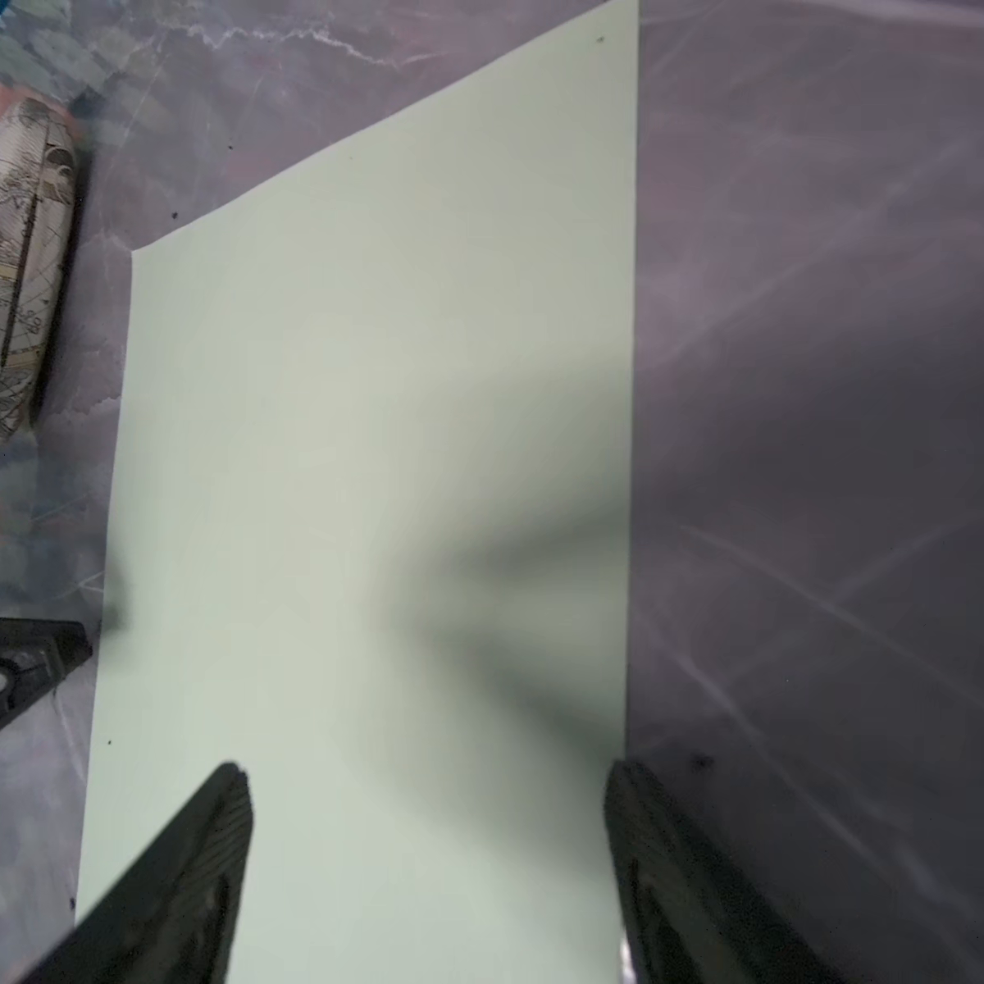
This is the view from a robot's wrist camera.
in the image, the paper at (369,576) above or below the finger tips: Above.
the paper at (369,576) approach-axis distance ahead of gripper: 4.7 centimetres.
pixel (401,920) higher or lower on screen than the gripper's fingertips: Lower.
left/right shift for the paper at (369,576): Left 1.2 centimetres.
